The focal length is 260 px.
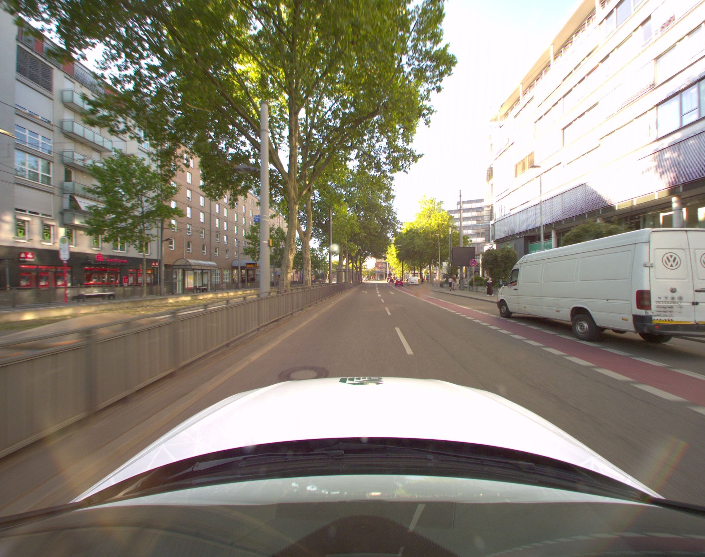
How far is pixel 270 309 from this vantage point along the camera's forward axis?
7323 mm

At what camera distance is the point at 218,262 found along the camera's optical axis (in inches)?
1990

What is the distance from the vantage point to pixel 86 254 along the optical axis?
26773 mm

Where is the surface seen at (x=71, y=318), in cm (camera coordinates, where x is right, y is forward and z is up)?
(-1290, 1190, -186)

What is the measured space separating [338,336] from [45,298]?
17.6 metres

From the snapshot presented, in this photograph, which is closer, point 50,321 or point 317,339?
point 317,339

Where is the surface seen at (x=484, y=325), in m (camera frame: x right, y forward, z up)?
(4.39, 9.10, -1.65)

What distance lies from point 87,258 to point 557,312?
38.2 metres

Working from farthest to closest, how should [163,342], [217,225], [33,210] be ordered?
[217,225] → [33,210] → [163,342]

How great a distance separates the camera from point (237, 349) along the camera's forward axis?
17.6 ft

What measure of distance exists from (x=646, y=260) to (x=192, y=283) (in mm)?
30005

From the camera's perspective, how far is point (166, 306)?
1662 cm

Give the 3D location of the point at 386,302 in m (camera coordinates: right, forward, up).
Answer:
(1.94, 17.77, -1.69)

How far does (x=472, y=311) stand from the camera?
43.1 ft

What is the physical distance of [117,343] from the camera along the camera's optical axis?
2.89 metres

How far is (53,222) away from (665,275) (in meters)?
38.6

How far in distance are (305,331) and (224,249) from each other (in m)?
52.0

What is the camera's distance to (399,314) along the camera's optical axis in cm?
1152

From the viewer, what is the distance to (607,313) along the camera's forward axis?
607 cm

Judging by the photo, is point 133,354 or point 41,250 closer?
point 133,354

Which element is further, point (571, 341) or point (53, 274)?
point (53, 274)

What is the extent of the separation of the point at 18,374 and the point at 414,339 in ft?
21.1

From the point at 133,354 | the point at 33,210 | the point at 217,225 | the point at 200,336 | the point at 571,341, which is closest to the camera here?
the point at 133,354
